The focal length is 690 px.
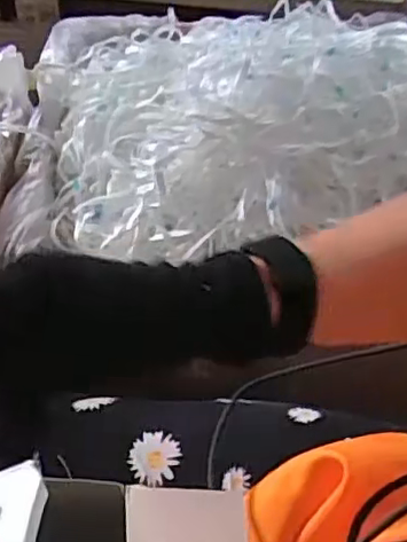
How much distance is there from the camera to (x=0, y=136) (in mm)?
706

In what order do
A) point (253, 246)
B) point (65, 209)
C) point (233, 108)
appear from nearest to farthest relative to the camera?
point (253, 246) < point (233, 108) < point (65, 209)

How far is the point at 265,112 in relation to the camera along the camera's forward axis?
61.2 cm

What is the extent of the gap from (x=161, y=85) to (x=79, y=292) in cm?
43.2

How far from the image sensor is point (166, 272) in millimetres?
340

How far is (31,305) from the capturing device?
1.017ft

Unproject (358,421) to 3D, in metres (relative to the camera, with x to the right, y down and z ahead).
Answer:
(0.130, 0.127, 0.588)

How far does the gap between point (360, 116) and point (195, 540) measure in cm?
41.2

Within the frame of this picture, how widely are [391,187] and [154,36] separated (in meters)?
0.311

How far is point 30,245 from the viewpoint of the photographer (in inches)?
25.66

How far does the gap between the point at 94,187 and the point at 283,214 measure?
0.198 meters

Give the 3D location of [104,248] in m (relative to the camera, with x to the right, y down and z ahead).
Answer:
(-0.094, -0.021, 0.657)

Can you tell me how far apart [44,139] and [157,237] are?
0.570ft

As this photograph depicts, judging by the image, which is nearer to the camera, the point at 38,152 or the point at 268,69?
the point at 268,69

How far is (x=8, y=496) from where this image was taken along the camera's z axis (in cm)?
37.8

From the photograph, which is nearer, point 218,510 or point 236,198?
point 218,510

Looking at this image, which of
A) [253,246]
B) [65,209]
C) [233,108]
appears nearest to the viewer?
[253,246]

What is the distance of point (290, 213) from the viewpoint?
643 millimetres

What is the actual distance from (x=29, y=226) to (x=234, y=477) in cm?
31.2

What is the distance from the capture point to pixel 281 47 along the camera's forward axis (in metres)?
0.678

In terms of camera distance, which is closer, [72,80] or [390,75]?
[390,75]

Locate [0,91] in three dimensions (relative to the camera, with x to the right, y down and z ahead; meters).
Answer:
(-0.217, -0.191, 0.744)

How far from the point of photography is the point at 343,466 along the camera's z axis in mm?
469
